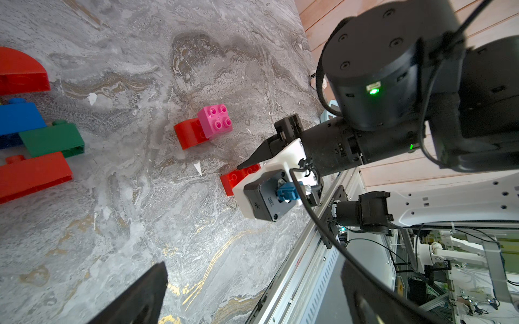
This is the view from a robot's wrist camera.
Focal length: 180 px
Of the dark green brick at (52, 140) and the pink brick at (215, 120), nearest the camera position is the dark green brick.
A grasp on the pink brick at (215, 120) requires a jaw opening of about 36 mm.
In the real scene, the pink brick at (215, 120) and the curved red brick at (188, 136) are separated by 43 mm, point to point.
